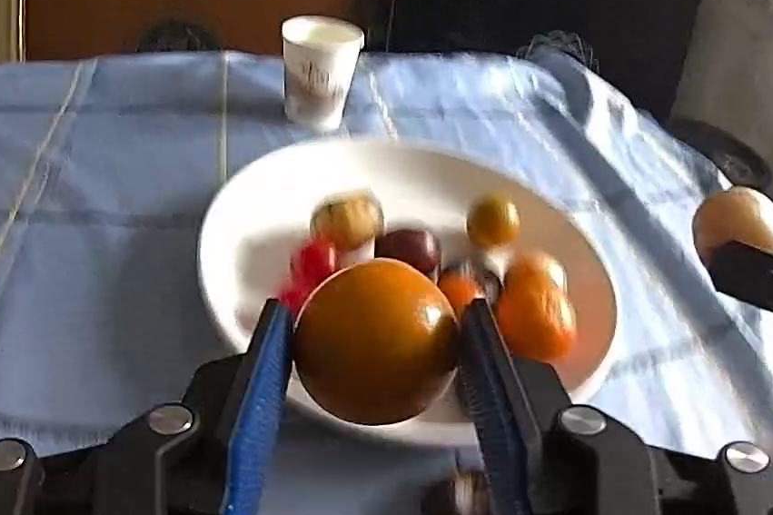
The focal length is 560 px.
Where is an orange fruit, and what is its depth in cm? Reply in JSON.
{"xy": [374, 340], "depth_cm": 10.8}
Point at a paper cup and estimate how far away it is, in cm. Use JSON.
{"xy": [319, 48], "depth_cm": 46.2}
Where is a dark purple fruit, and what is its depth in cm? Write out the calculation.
Position in the image: (415, 245)
Endpoints: (381, 235), (438, 258)
Size in the image = sqrt((438 - 381)**2 + (258 - 235)**2) = 61 px
Actual size ~ 3.7 cm
Depth = focal length * actual size / size in the image = 560 * 3.7 / 61 = 34.0 cm
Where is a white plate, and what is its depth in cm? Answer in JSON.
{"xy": [253, 224], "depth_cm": 35.2}
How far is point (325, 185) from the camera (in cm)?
40.4
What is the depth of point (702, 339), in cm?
34.6
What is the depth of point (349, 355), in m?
0.108
